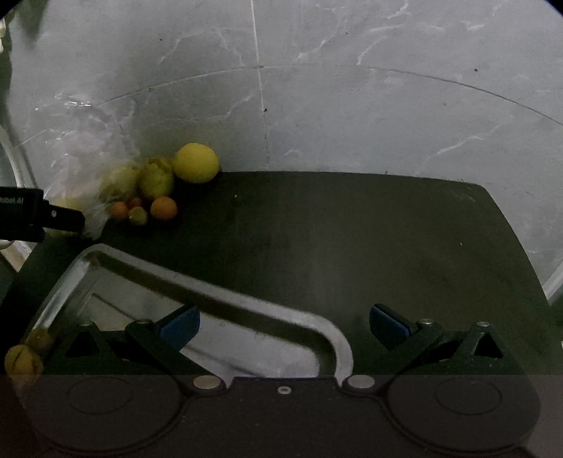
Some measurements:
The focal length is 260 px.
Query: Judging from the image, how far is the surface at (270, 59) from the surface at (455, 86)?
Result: 8.6 in
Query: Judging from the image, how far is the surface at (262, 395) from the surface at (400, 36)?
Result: 12.6 in
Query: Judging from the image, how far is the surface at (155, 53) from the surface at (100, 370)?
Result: 13.3 in
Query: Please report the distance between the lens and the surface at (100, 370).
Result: 2.0 in
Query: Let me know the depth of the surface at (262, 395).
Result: 2.0 in
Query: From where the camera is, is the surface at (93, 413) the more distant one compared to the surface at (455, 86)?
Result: no
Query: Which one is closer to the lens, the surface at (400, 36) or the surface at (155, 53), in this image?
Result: the surface at (400, 36)
